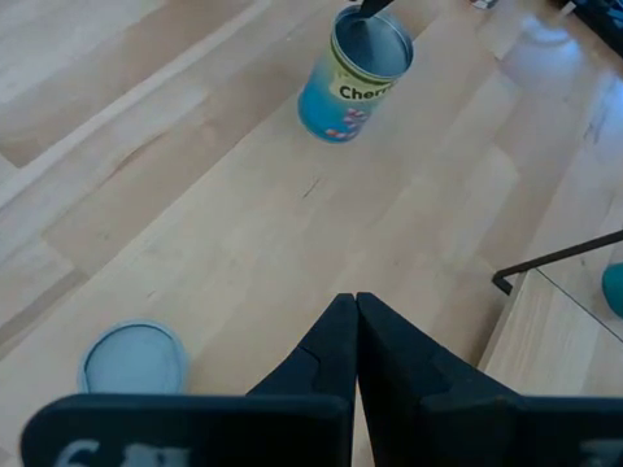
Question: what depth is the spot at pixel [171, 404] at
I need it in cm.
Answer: The z-distance from the camera to the spot at pixel [171, 404] is 3.5 cm.

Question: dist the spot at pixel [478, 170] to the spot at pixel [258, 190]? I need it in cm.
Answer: The distance of the spot at pixel [478, 170] from the spot at pixel [258, 190] is about 24.2 cm.

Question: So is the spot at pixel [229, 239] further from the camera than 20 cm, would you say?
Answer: yes

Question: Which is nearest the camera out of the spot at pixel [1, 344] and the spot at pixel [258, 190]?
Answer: Comparing the spot at pixel [1, 344] with the spot at pixel [258, 190], the nearer to the camera is the spot at pixel [1, 344].

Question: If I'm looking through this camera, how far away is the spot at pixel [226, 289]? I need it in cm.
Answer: The distance between the lens and the spot at pixel [226, 289] is 32.7 cm.

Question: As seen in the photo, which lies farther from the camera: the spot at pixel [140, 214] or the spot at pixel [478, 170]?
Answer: Between the spot at pixel [478, 170] and the spot at pixel [140, 214], the one that lies farther from the camera is the spot at pixel [478, 170].

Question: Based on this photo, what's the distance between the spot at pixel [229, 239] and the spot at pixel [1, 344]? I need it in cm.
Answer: Taking depth into account, the spot at pixel [229, 239] and the spot at pixel [1, 344] are 16.7 cm apart.

